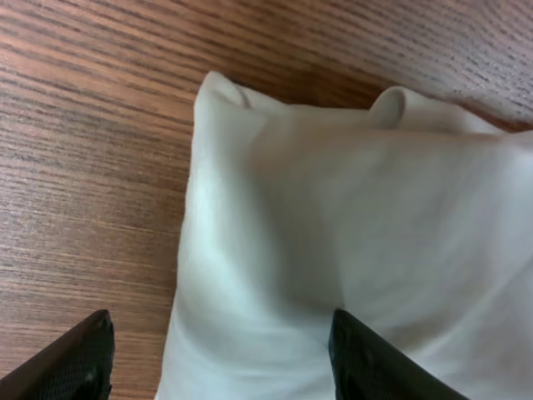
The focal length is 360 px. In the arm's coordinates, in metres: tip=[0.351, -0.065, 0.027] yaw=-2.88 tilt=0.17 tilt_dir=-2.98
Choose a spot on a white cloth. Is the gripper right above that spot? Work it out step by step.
White cloth: pixel (391, 211)
Going straight down, the gripper lands at: (209, 270)
Offset right in the picture: about 0.064 m
Offset up in the picture: about 0.014 m
Picture right, in the arm's axes = (cos(yaw), sin(yaw)) = (cos(-2.88), sin(-2.88)) = (-0.966, -0.259)
Picture up, in the arm's axes = (-sin(yaw), cos(yaw)) = (0.259, -0.966)
Move = offset right * picture right + offset up * picture up = 0.064 * (-0.966, -0.259) + 0.014 * (0.259, -0.966) = (-0.058, -0.030) m
New position = tip + move = (0.351, -0.065) + (-0.058, -0.030) = (0.293, -0.095) m
Distance to move = sqrt((-0.058)^2 + (-0.030)^2) = 0.065 m
Lined up (within 0.02 m)? 0.065 >= 0.02, so no
